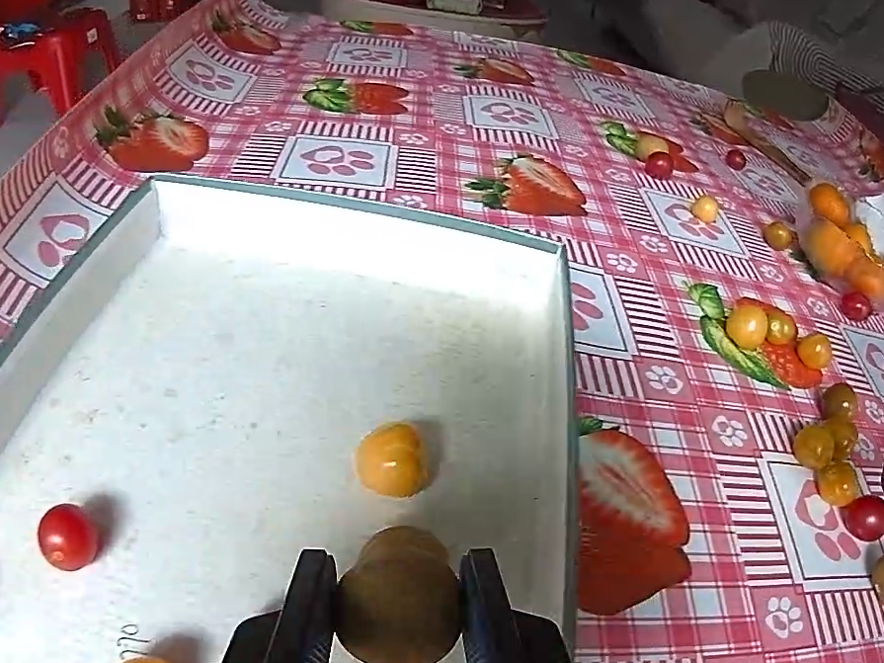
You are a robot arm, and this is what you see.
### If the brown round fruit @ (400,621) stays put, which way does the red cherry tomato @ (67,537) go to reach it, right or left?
right

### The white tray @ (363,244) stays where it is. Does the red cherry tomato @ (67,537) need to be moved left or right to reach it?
right

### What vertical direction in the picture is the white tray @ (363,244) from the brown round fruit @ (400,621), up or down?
up

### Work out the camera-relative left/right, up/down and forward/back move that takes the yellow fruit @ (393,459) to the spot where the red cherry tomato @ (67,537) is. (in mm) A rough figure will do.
99 left / 23 down / 30 back

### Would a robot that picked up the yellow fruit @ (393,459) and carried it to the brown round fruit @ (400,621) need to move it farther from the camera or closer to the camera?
closer

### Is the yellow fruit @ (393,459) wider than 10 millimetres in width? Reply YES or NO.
YES

